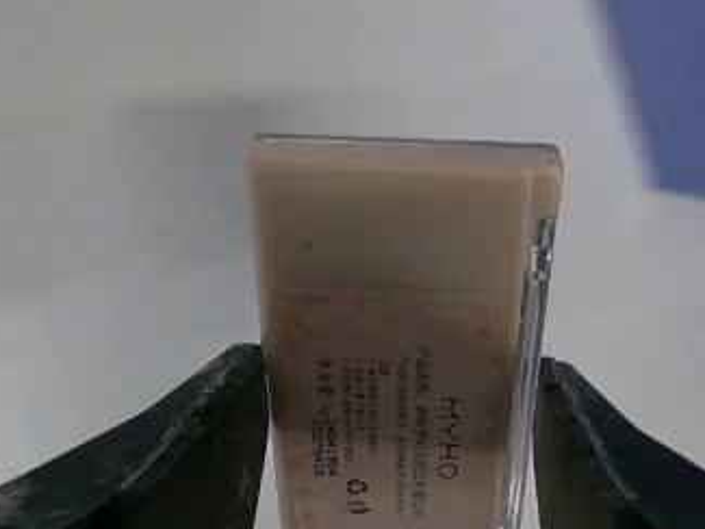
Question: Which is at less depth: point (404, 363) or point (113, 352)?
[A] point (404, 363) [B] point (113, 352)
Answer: A

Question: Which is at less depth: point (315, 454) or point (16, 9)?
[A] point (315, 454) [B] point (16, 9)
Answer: A

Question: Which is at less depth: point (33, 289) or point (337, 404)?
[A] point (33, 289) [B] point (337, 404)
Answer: B

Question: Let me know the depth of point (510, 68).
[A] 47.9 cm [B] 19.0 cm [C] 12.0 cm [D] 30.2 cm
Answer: D

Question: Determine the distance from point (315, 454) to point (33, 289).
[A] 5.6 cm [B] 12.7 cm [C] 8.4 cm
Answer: B

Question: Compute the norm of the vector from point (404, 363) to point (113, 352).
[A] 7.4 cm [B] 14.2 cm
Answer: B

